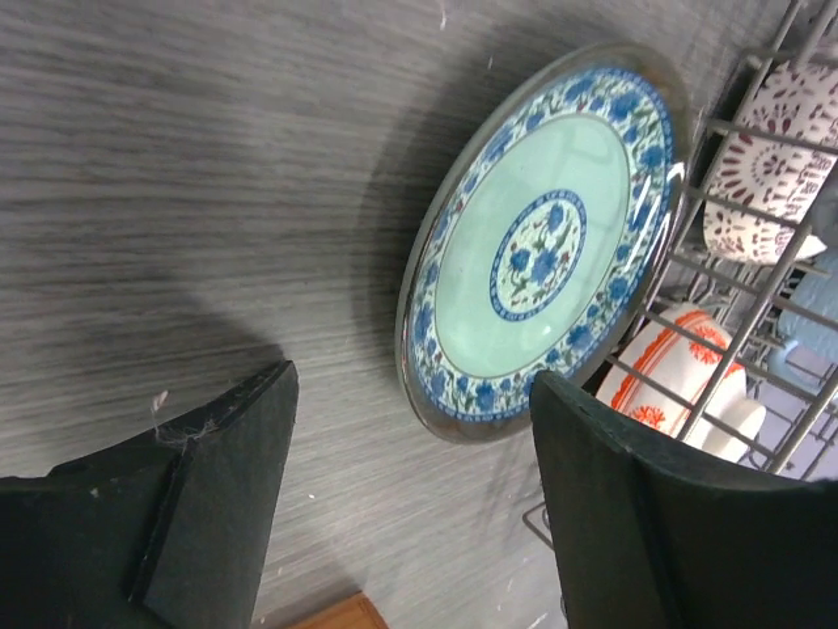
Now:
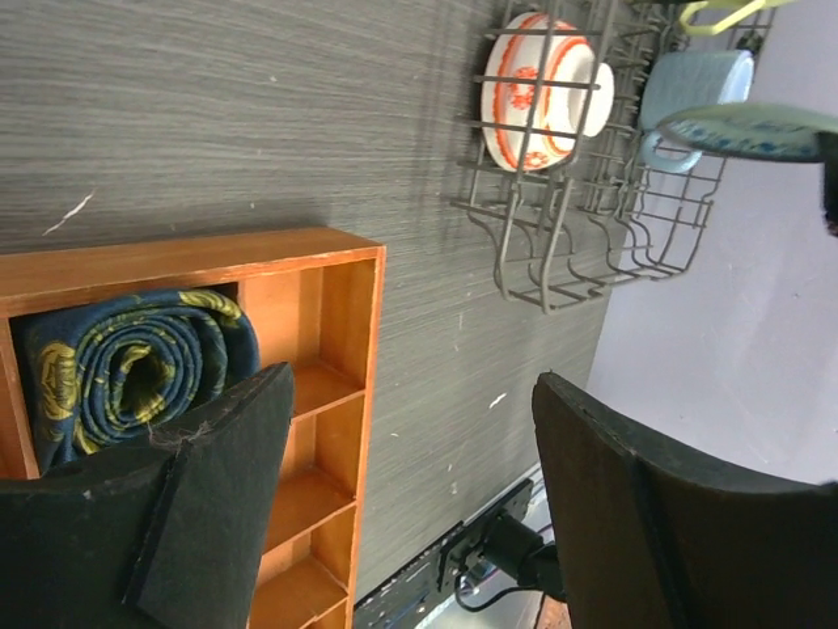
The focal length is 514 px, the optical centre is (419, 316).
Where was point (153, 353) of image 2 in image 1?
out of view
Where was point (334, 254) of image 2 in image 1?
out of view
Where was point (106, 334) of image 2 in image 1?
out of view
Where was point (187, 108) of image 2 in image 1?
hidden
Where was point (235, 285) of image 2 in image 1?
out of view
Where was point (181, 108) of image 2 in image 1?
hidden
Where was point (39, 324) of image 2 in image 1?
out of view
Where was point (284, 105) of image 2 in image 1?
[317, 520]
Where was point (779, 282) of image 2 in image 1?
out of view
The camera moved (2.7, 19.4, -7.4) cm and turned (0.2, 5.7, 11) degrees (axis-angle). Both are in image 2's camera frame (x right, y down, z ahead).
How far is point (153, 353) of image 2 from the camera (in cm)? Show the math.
Same point in image 1: out of view, so can't triangulate
Estimated depth ≈ 21.4 cm
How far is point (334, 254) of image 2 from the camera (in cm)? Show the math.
Same point in image 1: out of view, so can't triangulate
Estimated depth ≈ 25.6 cm
